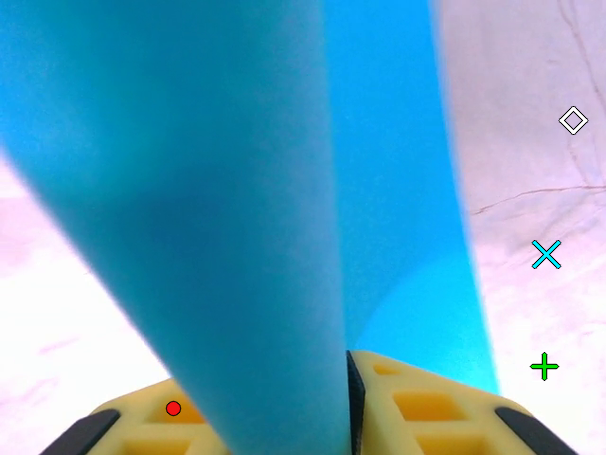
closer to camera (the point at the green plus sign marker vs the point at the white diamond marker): point at the white diamond marker
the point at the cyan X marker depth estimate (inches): 4.3
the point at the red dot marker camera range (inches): 2.5
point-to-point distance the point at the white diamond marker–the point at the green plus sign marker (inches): 3.3
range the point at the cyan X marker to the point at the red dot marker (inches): 4.2
